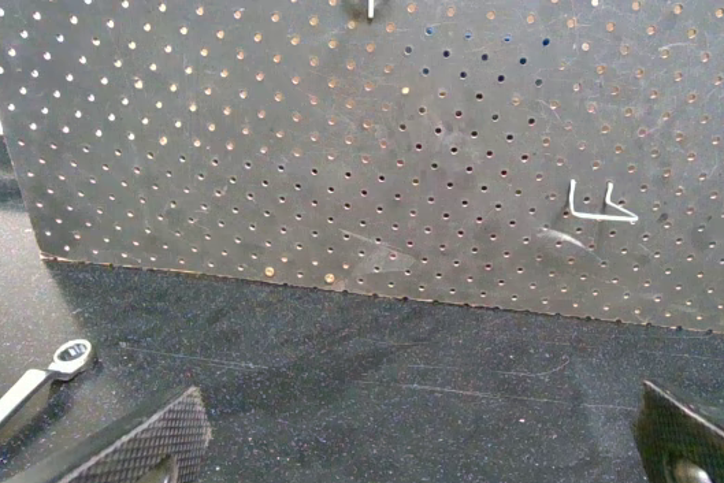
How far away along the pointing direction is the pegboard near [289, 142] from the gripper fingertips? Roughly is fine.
25 cm
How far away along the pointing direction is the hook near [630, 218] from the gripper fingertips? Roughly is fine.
25 cm
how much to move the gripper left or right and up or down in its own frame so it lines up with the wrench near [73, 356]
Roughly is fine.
left 24 cm and down 13 cm
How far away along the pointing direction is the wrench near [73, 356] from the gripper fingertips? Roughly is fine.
15 cm
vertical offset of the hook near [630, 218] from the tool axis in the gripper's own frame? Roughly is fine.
down 5 cm
